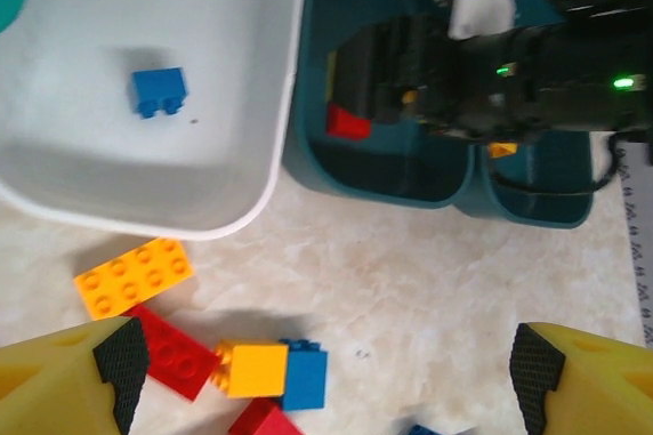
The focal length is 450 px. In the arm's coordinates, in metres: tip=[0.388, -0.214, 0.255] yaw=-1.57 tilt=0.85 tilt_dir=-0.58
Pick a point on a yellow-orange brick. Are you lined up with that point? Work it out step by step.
Yellow-orange brick: pixel (129, 280)
Spot straight below the gripper: (141, 298)
Error right in the picture: about -0.008 m
Error up in the picture: about 0.011 m
Picture right, in the arm's axes = (cos(yaw), sin(yaw)) = (cos(-1.57), sin(-1.57)) = (0.001, -1.000)
Picture up, in the arm's axes = (-sin(yaw), cos(yaw)) = (1.000, 0.001)
Move = error right * picture right + error up * picture up = -0.008 * (0.001, -1.000) + 0.011 * (1.000, 0.001) = (0.011, 0.008) m
New position = tip + move = (0.388, -0.214) + (0.011, 0.008) = (0.399, -0.206) m
Distance to move = sqrt(0.011^2 + 0.008^2) = 0.014 m
Lined up (within 0.02 m)? 0.014 < 0.02, so yes
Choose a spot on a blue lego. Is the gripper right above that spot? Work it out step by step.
Blue lego: pixel (159, 88)
Spot straight below the gripper: (141, 298)
Error right in the picture: about -0.004 m
Error up in the picture: about 0.131 m
Picture right, in the arm's axes = (cos(yaw), sin(yaw)) = (cos(-1.57), sin(-1.57)) = (0.001, -1.000)
Picture up, in the arm's axes = (-sin(yaw), cos(yaw)) = (1.000, 0.001)
Move = error right * picture right + error up * picture up = -0.004 * (0.001, -1.000) + 0.131 * (1.000, 0.001) = (0.131, 0.004) m
New position = tip + move = (0.388, -0.214) + (0.131, 0.004) = (0.519, -0.210) m
Distance to move = sqrt(0.131^2 + 0.004^2) = 0.131 m
Lined up (within 0.02 m)? 0.131 >= 0.02, so no
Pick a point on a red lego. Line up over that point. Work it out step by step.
Red lego: pixel (182, 363)
Spot straight below the gripper: (141, 298)
Error right in the picture: about 0.027 m
Error up in the picture: about -0.040 m
Picture right, in the arm's axes = (cos(yaw), sin(yaw)) = (cos(-1.57), sin(-1.57)) = (0.001, -1.000)
Picture up, in the arm's axes = (-sin(yaw), cos(yaw)) = (1.000, 0.001)
Move = error right * picture right + error up * picture up = 0.027 * (0.001, -1.000) + (-0.040) * (1.000, 0.001) = (-0.040, -0.027) m
New position = tip + move = (0.388, -0.214) + (-0.040, -0.027) = (0.348, -0.241) m
Distance to move = sqrt((-0.040)^2 + (-0.027)^2) = 0.048 m
Lined up already (within 0.02 m)? 0.048 >= 0.02, so no
